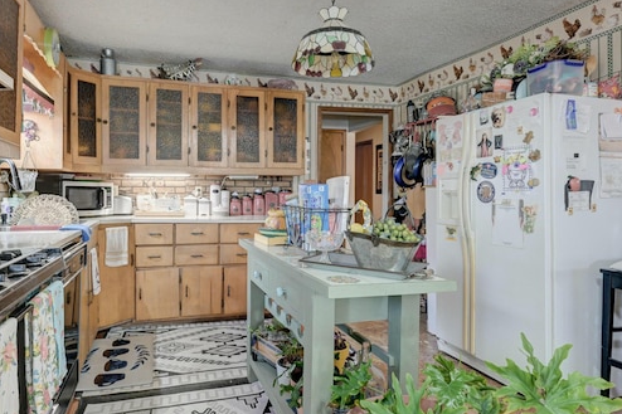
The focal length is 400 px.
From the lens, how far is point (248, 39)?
3.24 metres

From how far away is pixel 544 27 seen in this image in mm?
3001

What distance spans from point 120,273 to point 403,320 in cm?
267

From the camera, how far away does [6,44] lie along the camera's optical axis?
180 centimetres

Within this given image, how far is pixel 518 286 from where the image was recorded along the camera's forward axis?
7.94 ft

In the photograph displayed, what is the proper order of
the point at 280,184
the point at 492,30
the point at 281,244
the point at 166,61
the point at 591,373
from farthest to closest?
the point at 280,184, the point at 166,61, the point at 492,30, the point at 591,373, the point at 281,244

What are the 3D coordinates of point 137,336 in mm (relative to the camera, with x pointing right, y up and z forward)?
(-1404, -1042, 3248)

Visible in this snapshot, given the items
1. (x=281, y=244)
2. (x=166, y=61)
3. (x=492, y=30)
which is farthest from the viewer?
(x=166, y=61)

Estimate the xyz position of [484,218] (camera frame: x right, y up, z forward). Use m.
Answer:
(1.09, -0.07, 2.63)

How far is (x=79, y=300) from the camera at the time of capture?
87.0 inches

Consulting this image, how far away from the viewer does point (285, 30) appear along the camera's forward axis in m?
3.06

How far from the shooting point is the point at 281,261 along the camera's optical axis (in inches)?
65.8

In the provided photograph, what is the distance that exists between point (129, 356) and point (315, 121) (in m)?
2.95

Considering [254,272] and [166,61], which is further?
[166,61]

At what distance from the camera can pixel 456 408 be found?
90 cm

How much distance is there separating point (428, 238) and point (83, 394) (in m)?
2.62

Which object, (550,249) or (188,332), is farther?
(188,332)

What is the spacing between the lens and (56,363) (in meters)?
1.54

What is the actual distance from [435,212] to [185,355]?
214 cm

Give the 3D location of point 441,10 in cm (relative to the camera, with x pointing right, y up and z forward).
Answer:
(90, 136, 276)

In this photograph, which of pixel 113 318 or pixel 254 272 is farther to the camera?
pixel 113 318

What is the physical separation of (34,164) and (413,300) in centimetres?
310

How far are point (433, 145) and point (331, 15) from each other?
239 centimetres
